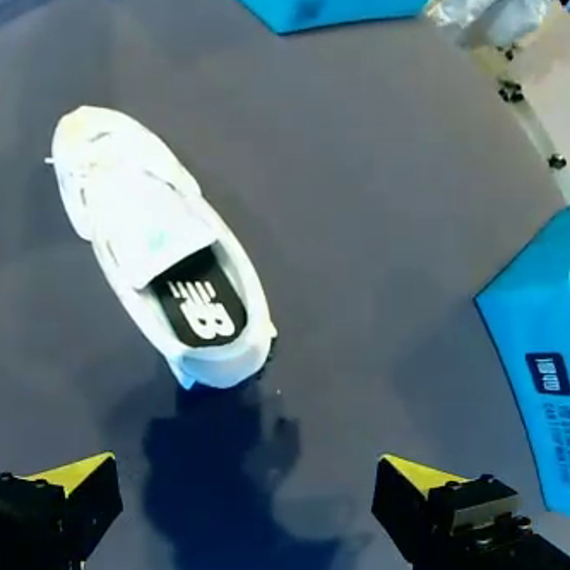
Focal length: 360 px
Can the hand, opened 0.05m, get around the shoe near (166, 242)? (Y/N) N
Depth to the shoe near (166, 242), please. I need it in m. 0.221m
